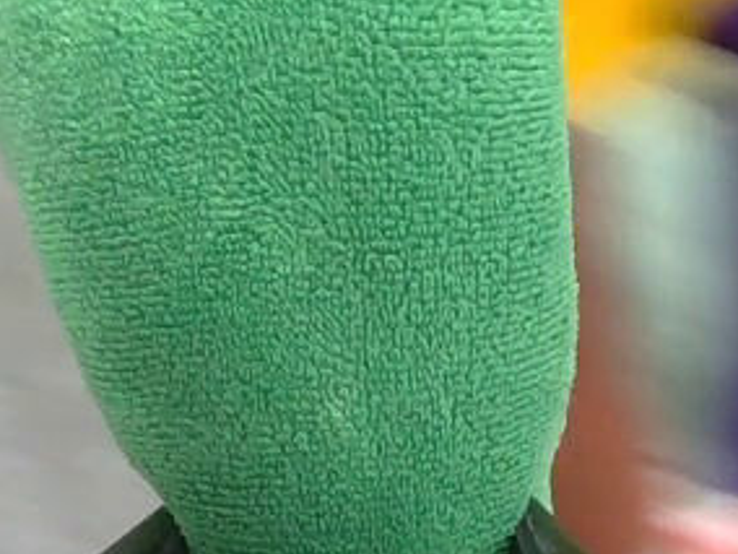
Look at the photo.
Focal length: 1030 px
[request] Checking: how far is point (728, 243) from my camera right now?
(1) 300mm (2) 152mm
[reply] (1) 300mm
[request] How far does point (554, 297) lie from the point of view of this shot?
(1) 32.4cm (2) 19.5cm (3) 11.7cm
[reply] (3) 11.7cm
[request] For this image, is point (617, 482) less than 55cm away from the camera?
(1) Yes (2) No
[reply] (1) Yes
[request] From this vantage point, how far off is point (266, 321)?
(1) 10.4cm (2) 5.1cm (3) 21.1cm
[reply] (1) 10.4cm
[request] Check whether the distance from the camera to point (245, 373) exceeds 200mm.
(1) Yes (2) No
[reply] (2) No
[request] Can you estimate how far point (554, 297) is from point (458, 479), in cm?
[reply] 2.4cm
